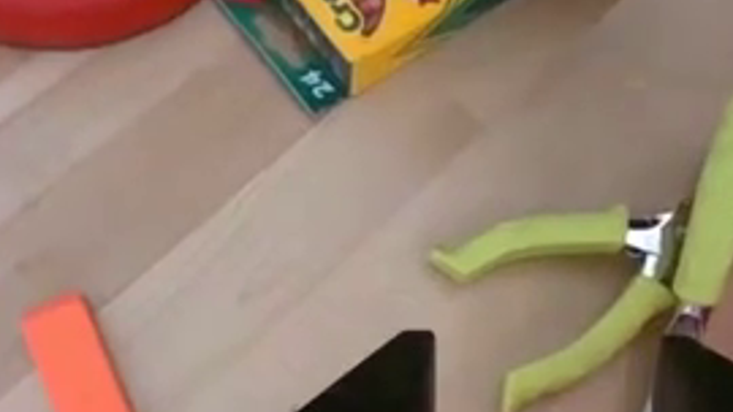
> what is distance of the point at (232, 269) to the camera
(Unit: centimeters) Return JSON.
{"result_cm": 33}
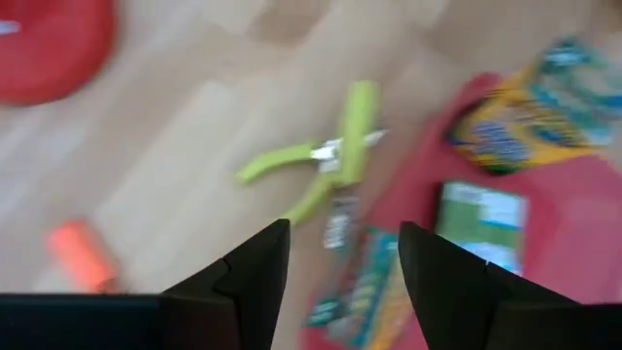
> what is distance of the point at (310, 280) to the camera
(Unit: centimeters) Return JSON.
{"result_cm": 27}
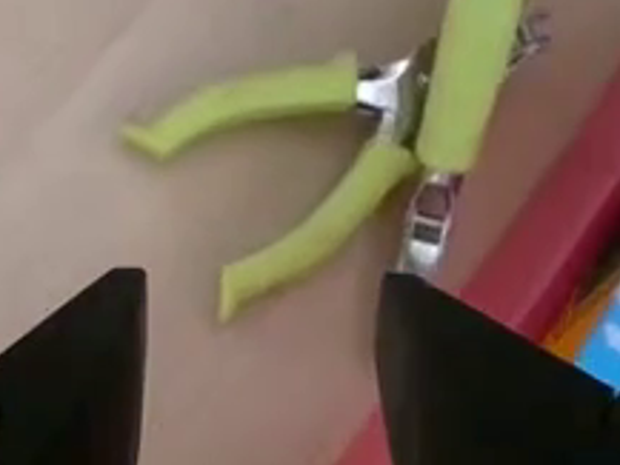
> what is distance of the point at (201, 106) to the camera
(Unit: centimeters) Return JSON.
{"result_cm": 28}
